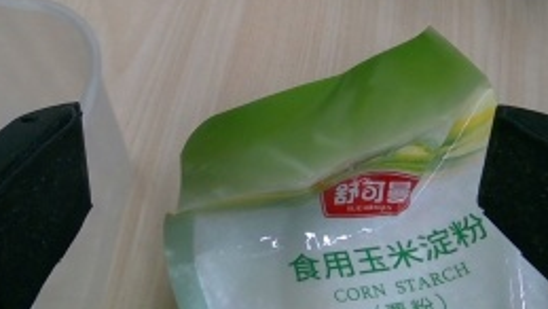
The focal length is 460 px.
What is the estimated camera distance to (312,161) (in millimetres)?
163

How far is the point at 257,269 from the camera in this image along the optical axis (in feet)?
0.529

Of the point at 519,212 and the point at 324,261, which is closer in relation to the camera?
the point at 519,212

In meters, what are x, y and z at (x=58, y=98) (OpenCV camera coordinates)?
(-0.086, -0.022, 0.177)

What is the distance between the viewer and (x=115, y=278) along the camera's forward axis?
192mm

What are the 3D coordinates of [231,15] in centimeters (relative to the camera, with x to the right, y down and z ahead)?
(-2.3, -7.5, 24.2)

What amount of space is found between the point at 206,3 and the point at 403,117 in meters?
0.133

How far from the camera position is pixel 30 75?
0.538ft

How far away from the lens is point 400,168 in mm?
170

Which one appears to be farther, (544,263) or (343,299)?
(343,299)

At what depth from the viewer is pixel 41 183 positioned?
7.7cm

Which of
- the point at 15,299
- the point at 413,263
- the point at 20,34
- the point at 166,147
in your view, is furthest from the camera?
the point at 166,147

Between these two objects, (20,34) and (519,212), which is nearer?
(519,212)

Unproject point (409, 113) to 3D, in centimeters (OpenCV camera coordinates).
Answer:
(4.9, -1.5, 16.8)

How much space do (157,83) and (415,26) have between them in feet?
0.460

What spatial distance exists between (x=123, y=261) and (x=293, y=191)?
0.083 metres

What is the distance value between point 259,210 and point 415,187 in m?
0.059

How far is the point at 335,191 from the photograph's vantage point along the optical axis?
169 millimetres

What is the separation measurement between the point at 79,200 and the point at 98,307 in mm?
114

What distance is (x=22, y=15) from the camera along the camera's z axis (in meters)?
0.135

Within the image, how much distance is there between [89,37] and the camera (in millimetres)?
127

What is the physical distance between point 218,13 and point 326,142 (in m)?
0.117

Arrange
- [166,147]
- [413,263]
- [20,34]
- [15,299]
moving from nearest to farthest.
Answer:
[15,299] < [20,34] < [413,263] < [166,147]
